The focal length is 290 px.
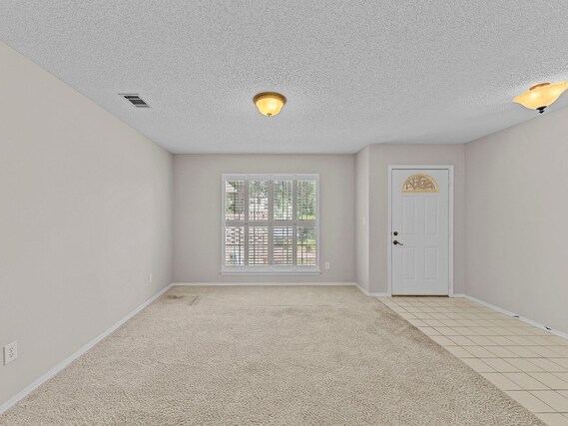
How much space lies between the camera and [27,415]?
183 cm

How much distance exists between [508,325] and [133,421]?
3925 millimetres

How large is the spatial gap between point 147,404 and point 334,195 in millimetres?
4269

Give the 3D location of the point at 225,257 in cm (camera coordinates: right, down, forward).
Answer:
(-109, 83, 537)

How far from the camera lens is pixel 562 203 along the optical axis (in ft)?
10.3

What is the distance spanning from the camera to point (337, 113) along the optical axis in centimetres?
328

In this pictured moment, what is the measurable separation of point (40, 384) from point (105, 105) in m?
2.55

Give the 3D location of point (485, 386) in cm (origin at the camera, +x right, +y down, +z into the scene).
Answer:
(149, 128, 218)

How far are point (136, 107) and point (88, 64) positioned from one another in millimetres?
867

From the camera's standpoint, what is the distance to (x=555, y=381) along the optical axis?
7.48 feet

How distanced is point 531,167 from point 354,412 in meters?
3.49

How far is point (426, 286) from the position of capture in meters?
4.73

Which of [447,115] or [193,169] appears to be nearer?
[447,115]

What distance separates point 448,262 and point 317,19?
435 cm

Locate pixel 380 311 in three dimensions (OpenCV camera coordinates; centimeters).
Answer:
(129, 132, 392)

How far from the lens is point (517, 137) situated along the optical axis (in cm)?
373

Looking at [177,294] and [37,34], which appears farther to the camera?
[177,294]

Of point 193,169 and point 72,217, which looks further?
point 193,169

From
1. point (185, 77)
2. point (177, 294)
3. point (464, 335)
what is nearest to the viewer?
point (185, 77)

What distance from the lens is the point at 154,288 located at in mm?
4468

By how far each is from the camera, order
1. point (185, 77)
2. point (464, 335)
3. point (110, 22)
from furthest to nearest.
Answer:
point (464, 335)
point (185, 77)
point (110, 22)

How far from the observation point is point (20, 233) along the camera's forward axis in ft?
6.64

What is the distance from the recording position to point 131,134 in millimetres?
3720
